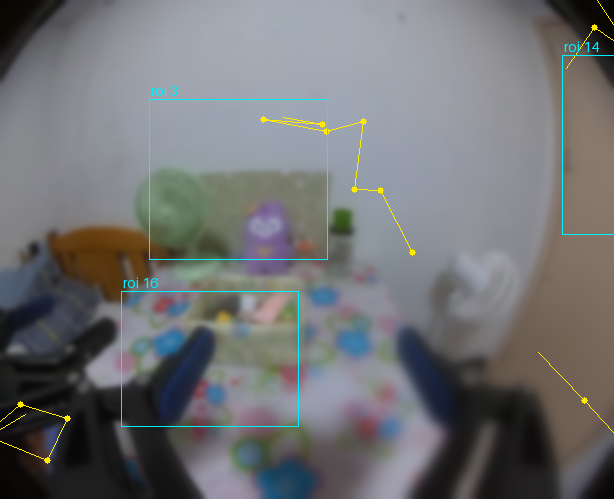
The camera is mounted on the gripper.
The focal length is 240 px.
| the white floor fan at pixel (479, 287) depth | 61 cm |
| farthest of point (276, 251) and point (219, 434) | Point (276, 251) |
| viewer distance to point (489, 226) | 73 cm |
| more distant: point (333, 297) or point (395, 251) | Point (395, 251) |
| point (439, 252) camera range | 78 cm |
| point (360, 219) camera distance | 74 cm |
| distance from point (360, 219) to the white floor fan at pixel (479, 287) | 47 cm |
